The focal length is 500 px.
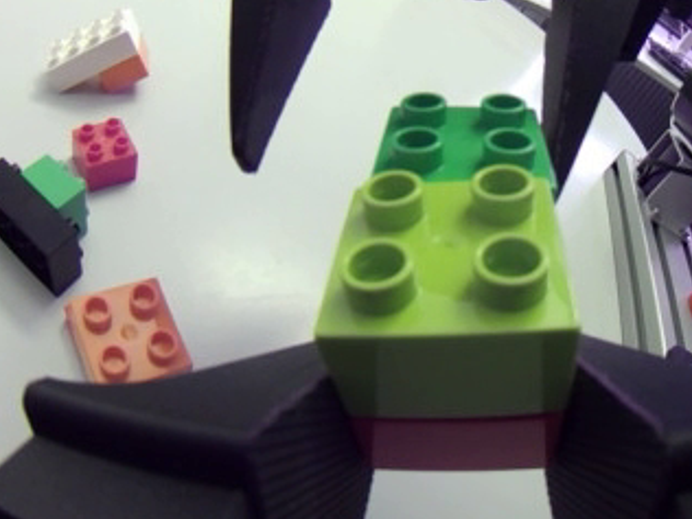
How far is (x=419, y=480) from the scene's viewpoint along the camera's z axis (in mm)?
213

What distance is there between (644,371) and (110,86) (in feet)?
1.08

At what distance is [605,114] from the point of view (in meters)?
0.63

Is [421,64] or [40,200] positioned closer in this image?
[40,200]

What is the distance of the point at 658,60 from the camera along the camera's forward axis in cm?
121.6

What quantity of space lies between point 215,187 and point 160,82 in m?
0.10

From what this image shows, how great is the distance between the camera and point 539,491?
0.23 metres

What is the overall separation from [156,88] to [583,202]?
0.38 metres

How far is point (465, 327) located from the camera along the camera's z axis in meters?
0.05

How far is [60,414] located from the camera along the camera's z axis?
4.8 cm

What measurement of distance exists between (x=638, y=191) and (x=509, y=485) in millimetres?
316

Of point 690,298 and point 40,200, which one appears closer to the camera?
point 40,200

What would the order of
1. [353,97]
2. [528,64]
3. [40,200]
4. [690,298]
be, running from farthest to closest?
[528,64], [353,97], [690,298], [40,200]

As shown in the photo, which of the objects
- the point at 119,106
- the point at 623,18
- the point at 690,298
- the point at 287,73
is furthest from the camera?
the point at 690,298

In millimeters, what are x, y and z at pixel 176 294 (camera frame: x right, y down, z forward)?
(-83, 18, 232)

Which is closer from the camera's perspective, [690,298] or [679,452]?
[679,452]

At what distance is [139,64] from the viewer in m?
0.29

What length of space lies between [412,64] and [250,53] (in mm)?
411

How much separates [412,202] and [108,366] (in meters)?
0.11

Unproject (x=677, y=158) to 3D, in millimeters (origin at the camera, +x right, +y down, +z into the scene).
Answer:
(292, -85, 364)

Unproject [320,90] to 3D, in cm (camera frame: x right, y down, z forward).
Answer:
(-2.3, -13.4, 38.5)

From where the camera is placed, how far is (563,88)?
0.304 ft

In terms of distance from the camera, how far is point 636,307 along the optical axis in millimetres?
326
